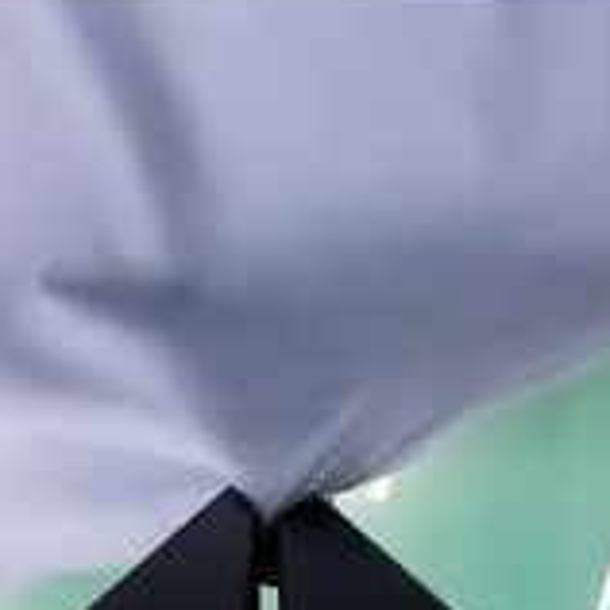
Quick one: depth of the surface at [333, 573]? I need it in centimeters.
About 12.1 cm.

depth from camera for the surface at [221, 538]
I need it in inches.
About 5.1 in.

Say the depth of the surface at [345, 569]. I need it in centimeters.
About 12.2 cm.

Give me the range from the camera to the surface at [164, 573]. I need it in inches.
About 4.7 in.

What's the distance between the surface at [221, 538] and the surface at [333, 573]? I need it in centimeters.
About 1.9 cm.

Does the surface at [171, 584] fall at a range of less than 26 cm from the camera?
Yes.

